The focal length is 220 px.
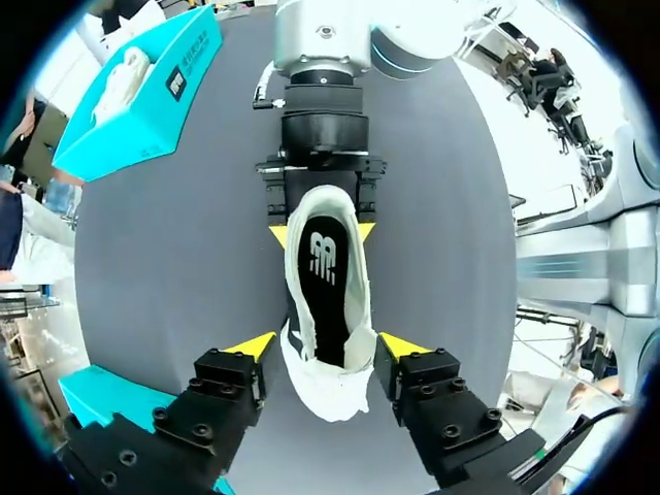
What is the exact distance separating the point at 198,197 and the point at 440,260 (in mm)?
384

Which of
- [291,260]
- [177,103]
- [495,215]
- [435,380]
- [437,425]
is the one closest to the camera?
[437,425]

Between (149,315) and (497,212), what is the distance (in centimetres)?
65.9

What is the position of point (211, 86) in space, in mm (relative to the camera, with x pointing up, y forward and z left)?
(329, 289, 230)

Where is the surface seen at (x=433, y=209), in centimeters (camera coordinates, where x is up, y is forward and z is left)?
(6.9, 31.6, -16.8)

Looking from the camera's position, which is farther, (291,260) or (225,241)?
(225,241)

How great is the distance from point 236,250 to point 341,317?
165 mm

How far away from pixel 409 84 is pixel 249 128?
344 mm

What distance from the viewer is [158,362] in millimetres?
248

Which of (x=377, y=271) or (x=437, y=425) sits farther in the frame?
(x=377, y=271)

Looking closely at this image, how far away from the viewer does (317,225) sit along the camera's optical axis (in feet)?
0.823

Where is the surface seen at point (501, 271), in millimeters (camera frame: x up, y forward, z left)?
(-37, 327, -339)

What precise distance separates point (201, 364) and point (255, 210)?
9.68 inches

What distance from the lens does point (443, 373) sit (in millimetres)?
68

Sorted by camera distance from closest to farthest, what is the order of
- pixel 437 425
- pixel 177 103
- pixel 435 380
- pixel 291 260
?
pixel 437 425 → pixel 435 380 → pixel 291 260 → pixel 177 103

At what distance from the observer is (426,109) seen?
33.5cm

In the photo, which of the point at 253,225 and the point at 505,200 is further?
the point at 505,200

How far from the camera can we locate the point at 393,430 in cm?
28.3

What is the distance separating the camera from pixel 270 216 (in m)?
0.227

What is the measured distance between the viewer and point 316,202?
19.9cm

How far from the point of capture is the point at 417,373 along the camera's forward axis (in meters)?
0.068

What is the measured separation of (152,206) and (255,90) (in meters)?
0.271

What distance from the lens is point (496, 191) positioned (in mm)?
340
